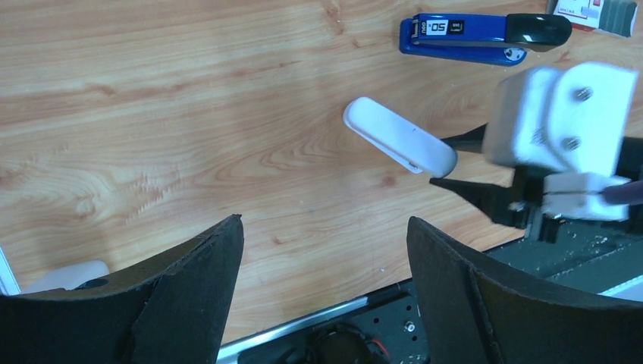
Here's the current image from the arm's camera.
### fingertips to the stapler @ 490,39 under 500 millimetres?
Yes

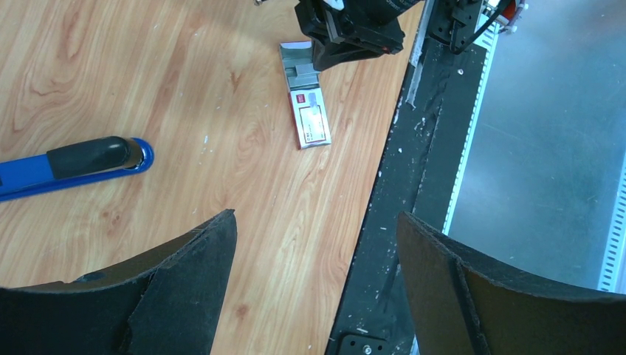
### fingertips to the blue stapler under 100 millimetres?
No

